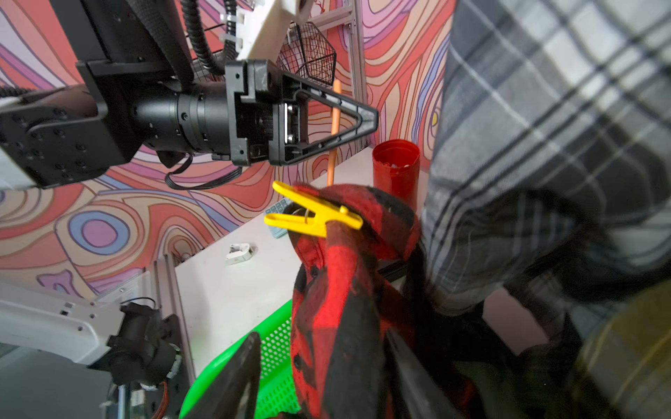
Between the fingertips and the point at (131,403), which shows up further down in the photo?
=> The point at (131,403)
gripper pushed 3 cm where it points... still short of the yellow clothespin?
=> Yep
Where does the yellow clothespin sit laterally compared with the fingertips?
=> 0.9 cm left
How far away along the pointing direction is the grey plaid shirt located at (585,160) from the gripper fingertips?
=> 0.7 cm
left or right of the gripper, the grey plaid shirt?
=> Right
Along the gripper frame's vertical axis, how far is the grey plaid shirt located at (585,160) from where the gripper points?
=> 6.9 cm up
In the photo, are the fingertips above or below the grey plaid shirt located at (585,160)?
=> Below
